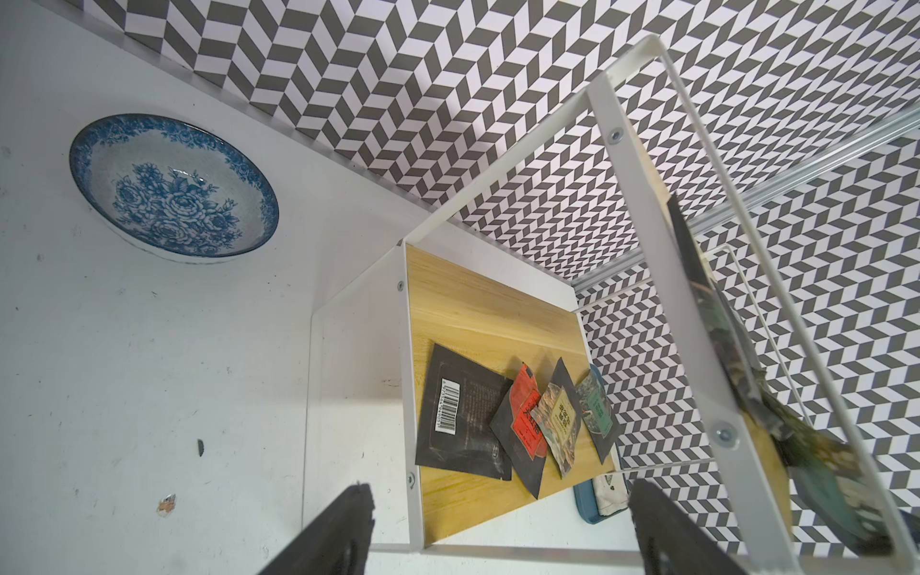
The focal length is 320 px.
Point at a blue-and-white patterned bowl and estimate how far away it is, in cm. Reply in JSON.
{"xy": [174, 186], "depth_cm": 27.8}
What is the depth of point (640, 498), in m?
0.084
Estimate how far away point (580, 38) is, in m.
0.382
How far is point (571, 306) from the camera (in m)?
0.908
